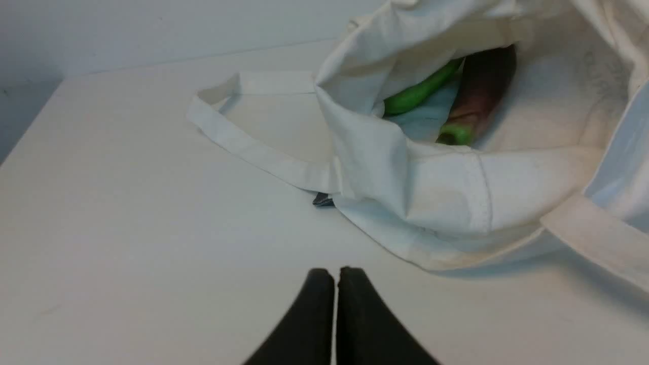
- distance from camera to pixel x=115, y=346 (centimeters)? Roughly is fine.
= 26
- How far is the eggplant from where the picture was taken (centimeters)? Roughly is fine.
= 34
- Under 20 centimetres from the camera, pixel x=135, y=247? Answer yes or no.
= no
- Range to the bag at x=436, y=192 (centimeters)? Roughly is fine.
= 26
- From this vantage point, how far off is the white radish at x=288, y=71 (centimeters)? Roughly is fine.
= white radish not visible
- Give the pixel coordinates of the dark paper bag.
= no dark paper bag in view
